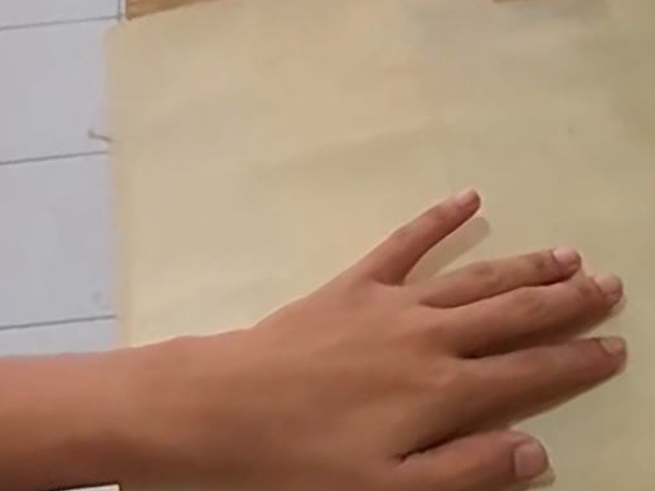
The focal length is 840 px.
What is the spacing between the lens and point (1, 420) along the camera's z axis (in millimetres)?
319

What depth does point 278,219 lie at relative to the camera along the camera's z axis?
399 mm

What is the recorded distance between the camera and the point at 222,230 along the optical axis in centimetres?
39.8

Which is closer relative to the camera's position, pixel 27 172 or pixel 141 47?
pixel 141 47

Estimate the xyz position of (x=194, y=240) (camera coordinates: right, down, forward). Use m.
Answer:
(-0.063, -0.002, 0.397)

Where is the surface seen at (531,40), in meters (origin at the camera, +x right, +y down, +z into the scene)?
(0.106, -0.107, 0.449)

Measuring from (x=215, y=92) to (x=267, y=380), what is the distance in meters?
0.17

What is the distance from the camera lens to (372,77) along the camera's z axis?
1.418 feet

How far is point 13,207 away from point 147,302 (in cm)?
131.7

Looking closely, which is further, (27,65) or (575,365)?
(27,65)

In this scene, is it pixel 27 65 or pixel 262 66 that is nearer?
pixel 262 66

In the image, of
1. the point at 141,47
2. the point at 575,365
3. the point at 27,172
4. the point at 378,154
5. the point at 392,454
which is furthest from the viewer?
the point at 27,172

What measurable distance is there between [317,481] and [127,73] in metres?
0.25

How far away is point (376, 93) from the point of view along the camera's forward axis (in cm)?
42.8

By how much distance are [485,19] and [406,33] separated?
0.04 metres

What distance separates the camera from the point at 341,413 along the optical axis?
314mm

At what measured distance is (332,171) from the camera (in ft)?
1.34

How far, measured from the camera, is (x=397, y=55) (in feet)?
1.44

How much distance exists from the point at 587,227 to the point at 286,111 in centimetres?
15.4

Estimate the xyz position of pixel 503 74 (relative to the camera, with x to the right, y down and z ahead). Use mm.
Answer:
(89, -87, 436)

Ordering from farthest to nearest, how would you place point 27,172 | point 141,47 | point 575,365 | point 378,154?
point 27,172, point 141,47, point 378,154, point 575,365

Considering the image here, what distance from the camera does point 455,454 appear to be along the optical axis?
1.043 ft

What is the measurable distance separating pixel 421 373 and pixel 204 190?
0.15 meters
